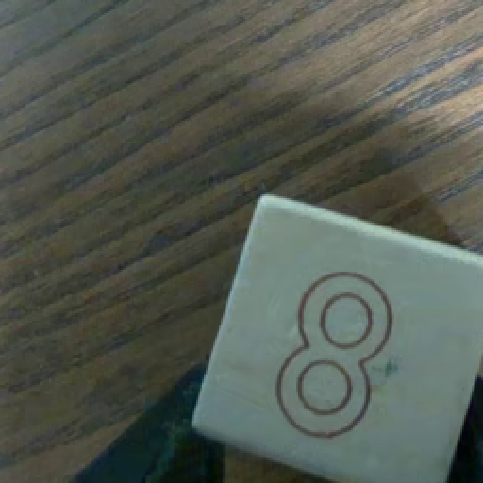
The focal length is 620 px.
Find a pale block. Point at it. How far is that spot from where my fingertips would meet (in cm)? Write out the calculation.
Where the fingertips would meet: at (324, 398), depth ≈ 9.5 cm
Pale block: at (346, 359), depth ≈ 6.8 cm
Forward = object depth - fingertip depth = 6.8 - 9.5 = -2.7 cm
Right of the fingertips ≈ 0.3 cm
Down from the fingertips ≈ -1.4 cm
Straight-line distance = √(forward² + right² + down²) = √((-2.7)² + 0.3² + (-1.4)²) = 3.1 cm
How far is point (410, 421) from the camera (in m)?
0.067
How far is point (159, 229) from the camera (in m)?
0.106
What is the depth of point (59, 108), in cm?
11.0
